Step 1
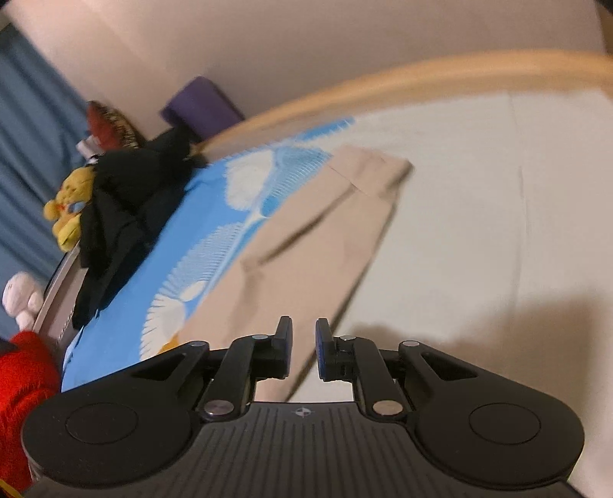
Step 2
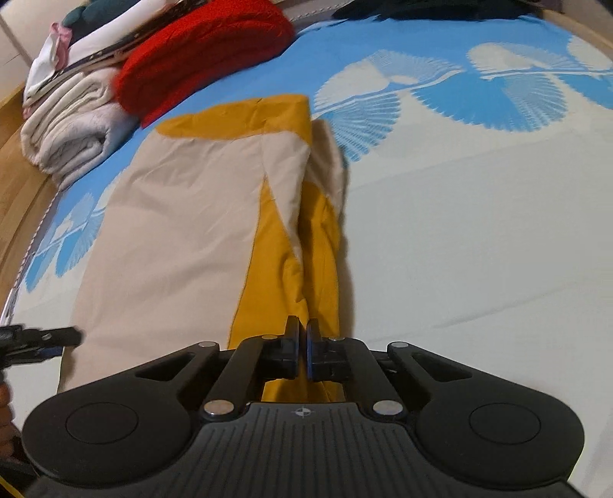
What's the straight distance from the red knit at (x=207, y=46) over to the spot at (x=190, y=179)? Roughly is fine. about 631 mm
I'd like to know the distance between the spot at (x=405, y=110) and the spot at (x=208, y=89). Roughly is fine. about 639 mm
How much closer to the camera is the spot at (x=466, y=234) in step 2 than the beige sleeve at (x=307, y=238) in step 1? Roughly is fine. 90 mm
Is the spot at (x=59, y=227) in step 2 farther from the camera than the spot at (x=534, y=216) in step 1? yes
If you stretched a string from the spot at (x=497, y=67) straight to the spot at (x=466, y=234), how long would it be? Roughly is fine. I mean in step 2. about 380 mm
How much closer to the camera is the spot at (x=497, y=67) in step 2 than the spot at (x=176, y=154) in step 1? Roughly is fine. 343 mm
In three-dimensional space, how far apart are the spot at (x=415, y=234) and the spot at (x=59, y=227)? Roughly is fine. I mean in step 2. about 1036 mm
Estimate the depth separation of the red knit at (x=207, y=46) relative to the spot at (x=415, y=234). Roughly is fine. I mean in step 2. about 371 mm
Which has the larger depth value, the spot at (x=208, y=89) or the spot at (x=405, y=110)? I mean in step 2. the spot at (x=208, y=89)
